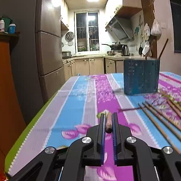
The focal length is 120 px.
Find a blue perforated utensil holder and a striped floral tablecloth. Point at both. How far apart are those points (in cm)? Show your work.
Blue perforated utensil holder: at (141, 76), depth ≈ 44.9 cm
Striped floral tablecloth: at (77, 107), depth ≈ 38.4 cm
Gap in the image plane ≈ 25.2 cm
Depth gap = 44.9 − 38.4 = 6.5 cm
Total distance = √(gap in the image plane² + depth gap²) = √(25.2² + 6.5²) = 26.0 cm
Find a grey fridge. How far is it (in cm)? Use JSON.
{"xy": [37, 39], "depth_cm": 76.6}
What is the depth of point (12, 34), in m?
0.62
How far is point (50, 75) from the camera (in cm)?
95.3
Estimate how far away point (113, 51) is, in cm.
241.7
